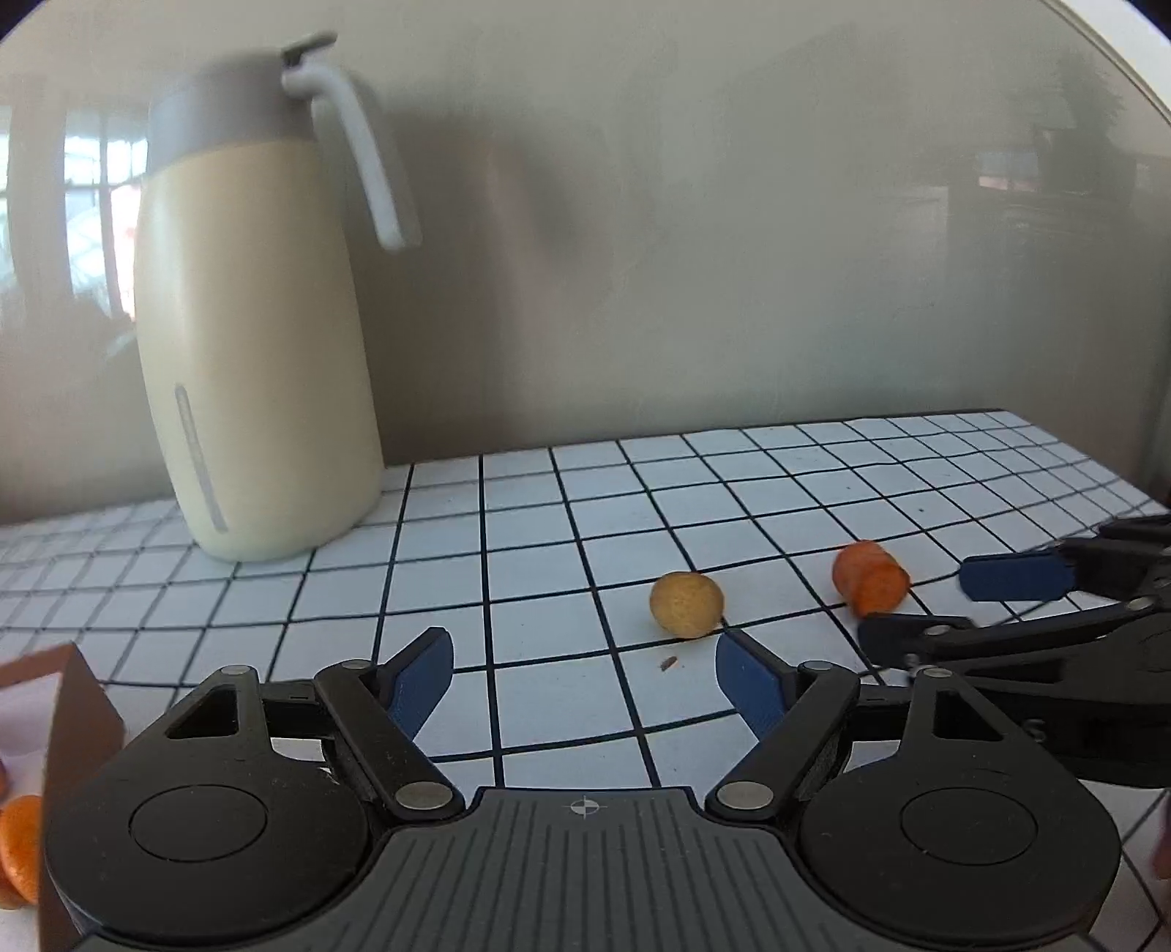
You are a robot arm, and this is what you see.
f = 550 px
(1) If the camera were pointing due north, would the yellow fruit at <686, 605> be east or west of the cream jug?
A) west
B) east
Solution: B
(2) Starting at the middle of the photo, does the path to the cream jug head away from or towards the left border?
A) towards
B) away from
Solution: A
